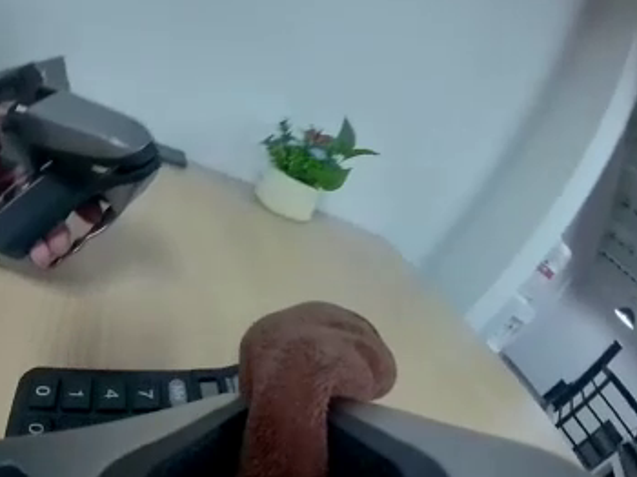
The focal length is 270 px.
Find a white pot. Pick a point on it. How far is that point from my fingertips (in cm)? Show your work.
Where the fingertips would meet: pixel (265, 381), depth ≈ 10.7 cm
White pot: pixel (283, 195), depth ≈ 52.5 cm
Forward = object depth - fingertip depth = 52.5 - 10.7 = 41.8 cm
Right of the fingertips ≈ 0.7 cm
Down from the fingertips ≈ -16.5 cm
Straight-line distance = √(forward² + right² + down²) = √(41.8² + 0.7² + (-16.5)²) = 44.9 cm
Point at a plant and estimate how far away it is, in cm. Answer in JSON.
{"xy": [312, 155], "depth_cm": 48.4}
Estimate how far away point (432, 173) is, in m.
0.849
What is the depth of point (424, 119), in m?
0.705
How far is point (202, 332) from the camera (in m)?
0.214
